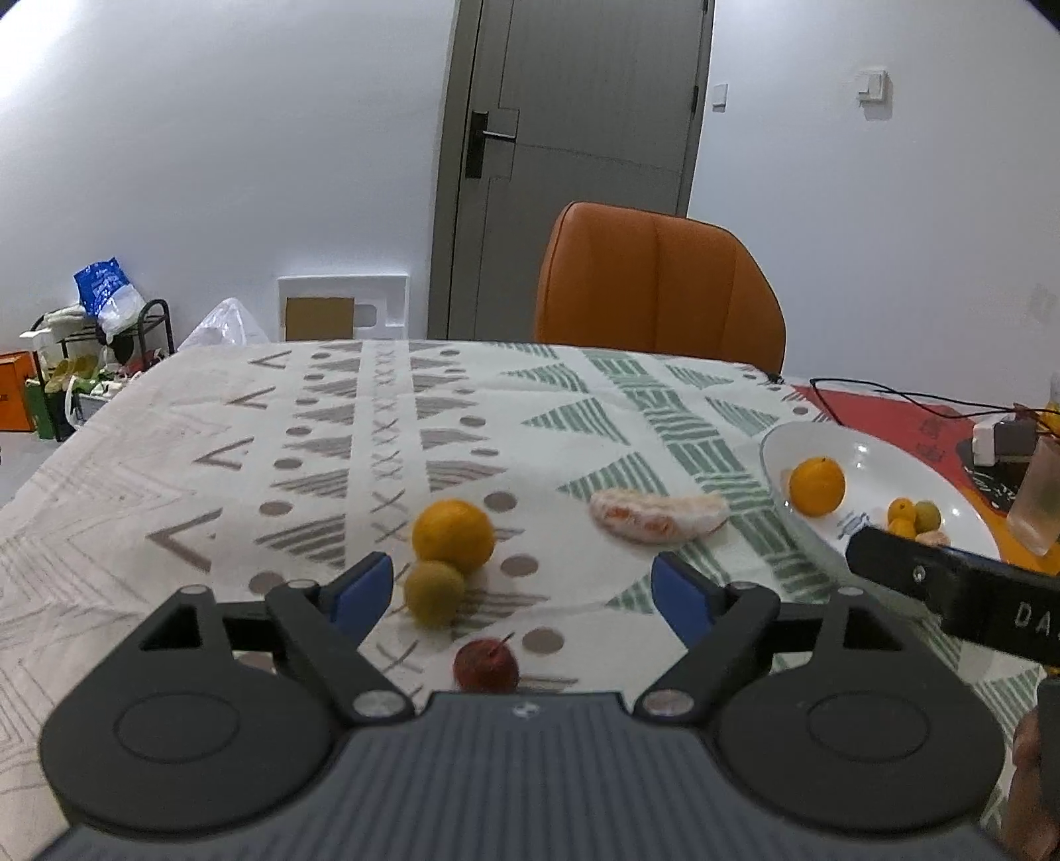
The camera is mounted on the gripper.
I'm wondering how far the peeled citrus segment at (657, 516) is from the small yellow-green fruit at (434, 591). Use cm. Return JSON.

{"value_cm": 13}

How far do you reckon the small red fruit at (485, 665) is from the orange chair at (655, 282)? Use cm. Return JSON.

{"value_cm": 76}

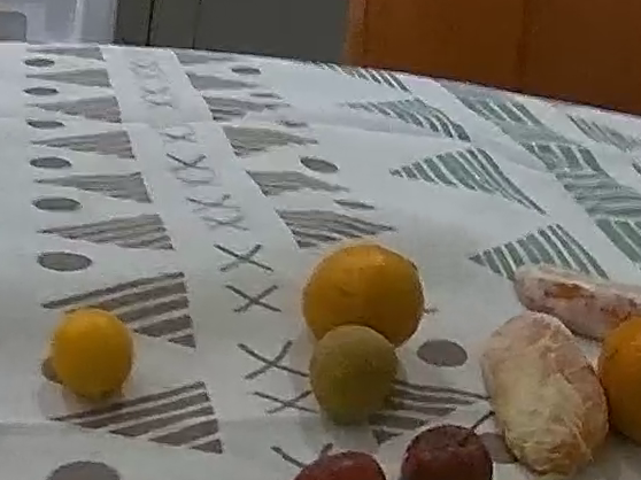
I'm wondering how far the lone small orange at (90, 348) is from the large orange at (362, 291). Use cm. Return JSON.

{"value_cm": 9}

